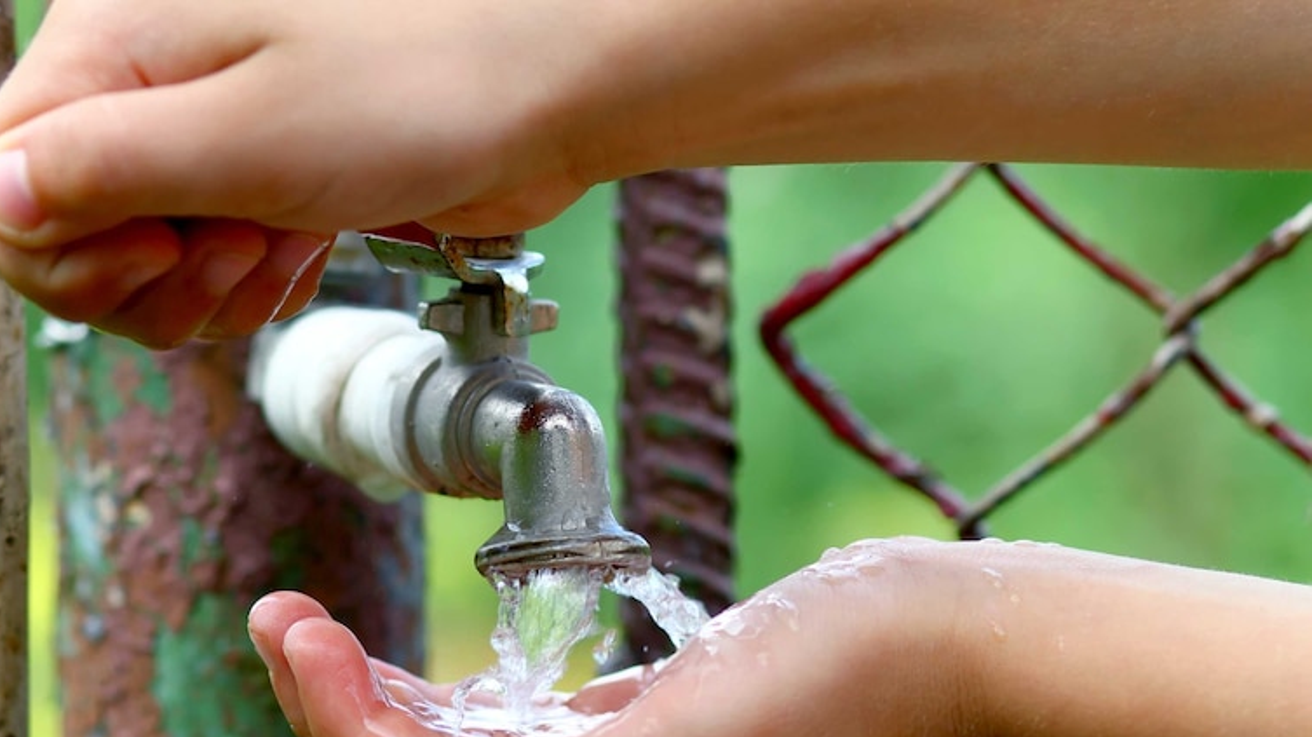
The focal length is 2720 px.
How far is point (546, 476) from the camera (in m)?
0.471
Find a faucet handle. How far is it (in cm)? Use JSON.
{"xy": [471, 270], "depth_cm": 48.8}
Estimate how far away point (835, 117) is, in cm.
47.7
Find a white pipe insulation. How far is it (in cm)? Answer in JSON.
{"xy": [345, 391], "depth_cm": 55.2}
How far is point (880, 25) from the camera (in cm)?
46.5
